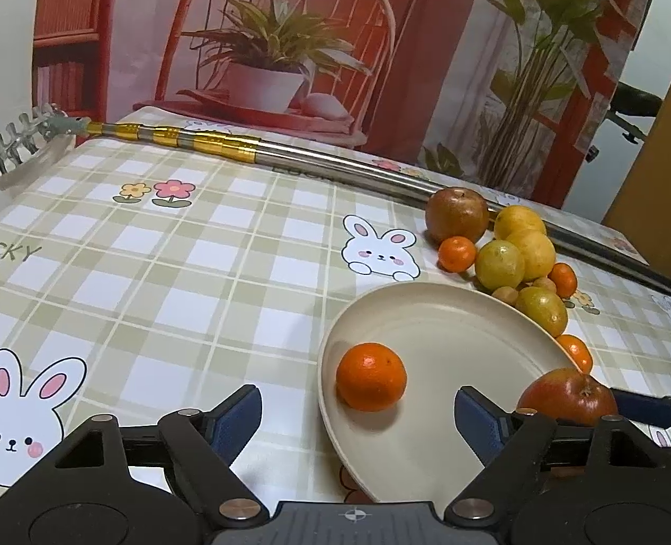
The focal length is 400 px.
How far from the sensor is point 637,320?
0.38 metres

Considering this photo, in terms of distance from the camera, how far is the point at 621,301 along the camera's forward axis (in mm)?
412

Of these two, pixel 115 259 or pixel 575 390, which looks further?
pixel 115 259

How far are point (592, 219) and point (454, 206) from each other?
38.97 inches

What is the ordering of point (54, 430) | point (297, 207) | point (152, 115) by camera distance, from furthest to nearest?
point (152, 115) → point (297, 207) → point (54, 430)

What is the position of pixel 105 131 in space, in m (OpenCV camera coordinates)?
(-0.298, -0.186, 0.428)

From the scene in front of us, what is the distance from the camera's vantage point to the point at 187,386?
20.3 cm

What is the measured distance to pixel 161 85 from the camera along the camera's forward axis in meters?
0.65

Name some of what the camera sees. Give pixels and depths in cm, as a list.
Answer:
- checked tablecloth (194, 279): 27.1 cm
- tangerine (370, 375): 20.0 cm
- long metal pole (342, 164): 43.9 cm

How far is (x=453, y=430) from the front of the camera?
0.21 m

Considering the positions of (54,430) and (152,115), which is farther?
(152,115)

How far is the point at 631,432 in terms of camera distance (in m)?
0.07

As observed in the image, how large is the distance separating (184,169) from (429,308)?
29.6cm

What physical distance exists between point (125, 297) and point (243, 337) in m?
0.09

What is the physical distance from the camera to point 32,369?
17.7cm

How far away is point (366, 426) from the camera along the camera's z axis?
20.3cm

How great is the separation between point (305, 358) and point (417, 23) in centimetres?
64.7

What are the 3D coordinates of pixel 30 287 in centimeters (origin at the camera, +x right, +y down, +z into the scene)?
(-21.9, 0.7, 22.2)
